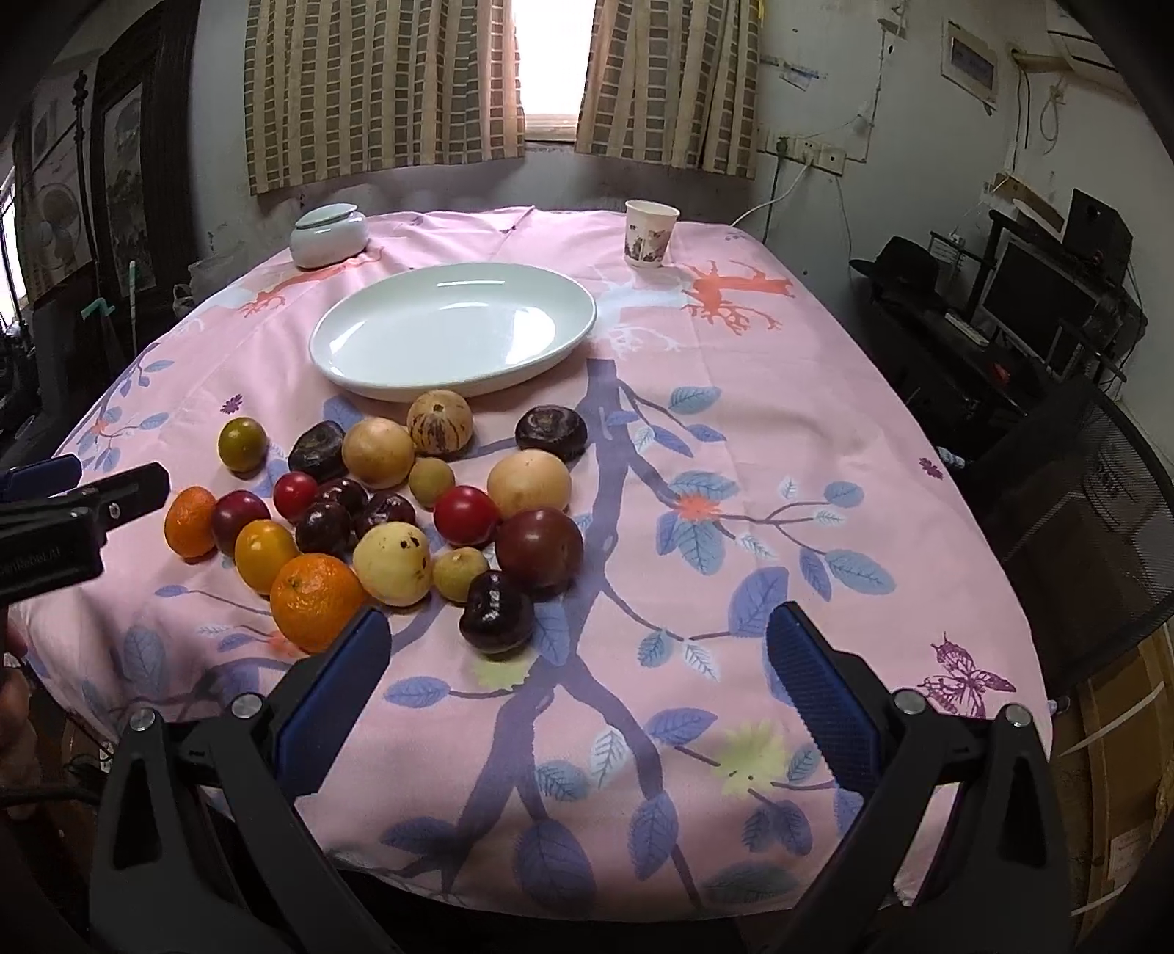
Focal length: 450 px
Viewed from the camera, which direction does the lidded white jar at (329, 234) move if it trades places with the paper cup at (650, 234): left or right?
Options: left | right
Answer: right
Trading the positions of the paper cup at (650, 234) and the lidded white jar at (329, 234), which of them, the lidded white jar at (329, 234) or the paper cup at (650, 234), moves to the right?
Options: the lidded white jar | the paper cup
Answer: the lidded white jar
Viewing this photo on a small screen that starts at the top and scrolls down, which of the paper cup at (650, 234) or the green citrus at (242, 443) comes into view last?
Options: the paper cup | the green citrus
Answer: the green citrus
